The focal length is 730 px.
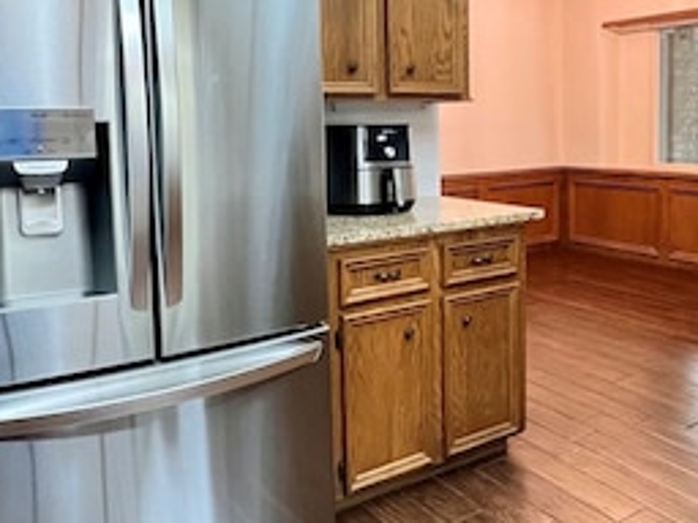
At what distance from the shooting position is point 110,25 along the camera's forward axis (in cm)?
163

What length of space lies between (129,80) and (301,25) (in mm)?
488

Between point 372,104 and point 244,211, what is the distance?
130cm

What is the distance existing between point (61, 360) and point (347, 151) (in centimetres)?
134

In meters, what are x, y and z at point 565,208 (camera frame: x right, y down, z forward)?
(2.06, -0.53, 6.75)

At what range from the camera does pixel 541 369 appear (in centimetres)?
380

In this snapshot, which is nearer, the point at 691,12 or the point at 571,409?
the point at 571,409

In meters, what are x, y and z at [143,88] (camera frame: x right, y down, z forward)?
(-0.47, -0.41, 1.69)

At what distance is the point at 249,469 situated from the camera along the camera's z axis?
2.00 m

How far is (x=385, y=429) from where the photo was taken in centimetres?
250

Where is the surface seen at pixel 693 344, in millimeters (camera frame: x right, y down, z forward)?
(1940, 444, 4047)

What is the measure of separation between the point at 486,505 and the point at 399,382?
0.52 m

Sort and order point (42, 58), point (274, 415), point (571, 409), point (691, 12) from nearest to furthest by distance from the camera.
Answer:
point (42, 58), point (274, 415), point (571, 409), point (691, 12)

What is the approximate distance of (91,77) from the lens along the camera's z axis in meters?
1.63

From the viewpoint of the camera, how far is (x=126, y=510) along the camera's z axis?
6.06 ft

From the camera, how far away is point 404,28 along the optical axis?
9.16ft

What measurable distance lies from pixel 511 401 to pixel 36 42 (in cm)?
204

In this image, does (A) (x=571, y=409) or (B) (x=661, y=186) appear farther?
(B) (x=661, y=186)

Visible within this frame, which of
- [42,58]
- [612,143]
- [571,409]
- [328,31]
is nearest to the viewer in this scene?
[42,58]

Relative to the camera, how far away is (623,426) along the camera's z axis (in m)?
3.10

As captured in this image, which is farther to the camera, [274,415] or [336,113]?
[336,113]

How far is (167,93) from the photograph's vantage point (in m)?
1.71

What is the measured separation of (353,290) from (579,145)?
4920 mm
